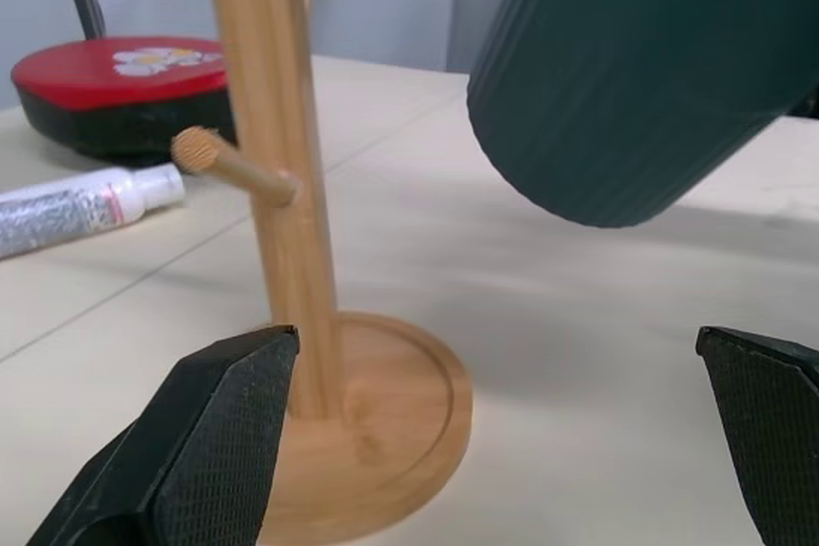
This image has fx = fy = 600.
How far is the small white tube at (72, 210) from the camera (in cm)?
36.4
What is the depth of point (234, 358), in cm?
7.6
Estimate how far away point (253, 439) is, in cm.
8.0
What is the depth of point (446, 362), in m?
0.261
